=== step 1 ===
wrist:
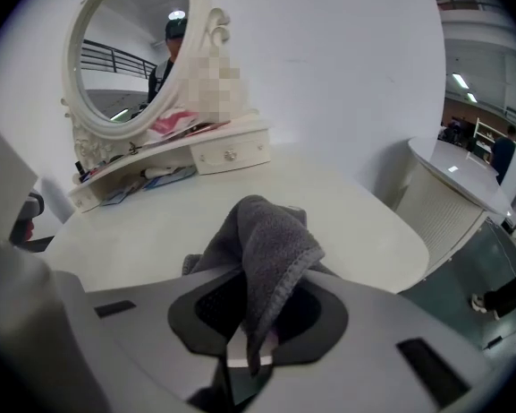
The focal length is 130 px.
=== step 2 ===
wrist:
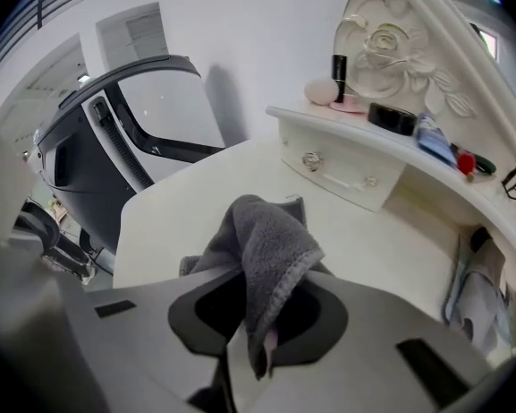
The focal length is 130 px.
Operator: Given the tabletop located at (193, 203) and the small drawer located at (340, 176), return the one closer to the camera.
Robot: small drawer
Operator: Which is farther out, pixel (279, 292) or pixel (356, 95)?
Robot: pixel (356, 95)
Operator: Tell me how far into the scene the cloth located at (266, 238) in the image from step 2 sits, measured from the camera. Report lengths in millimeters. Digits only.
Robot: 84
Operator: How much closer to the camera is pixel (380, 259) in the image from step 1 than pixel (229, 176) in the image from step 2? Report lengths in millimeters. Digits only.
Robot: 121
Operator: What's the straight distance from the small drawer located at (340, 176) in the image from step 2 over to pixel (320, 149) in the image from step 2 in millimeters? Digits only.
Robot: 38
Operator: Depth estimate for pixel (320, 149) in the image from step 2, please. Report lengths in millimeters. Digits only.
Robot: 139
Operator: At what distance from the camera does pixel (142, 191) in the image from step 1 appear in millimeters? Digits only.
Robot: 296
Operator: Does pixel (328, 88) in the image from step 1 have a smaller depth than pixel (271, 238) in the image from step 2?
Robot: No.
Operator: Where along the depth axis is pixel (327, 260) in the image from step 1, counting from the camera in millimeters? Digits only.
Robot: 116
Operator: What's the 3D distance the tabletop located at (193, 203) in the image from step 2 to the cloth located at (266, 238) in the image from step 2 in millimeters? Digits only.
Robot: 150
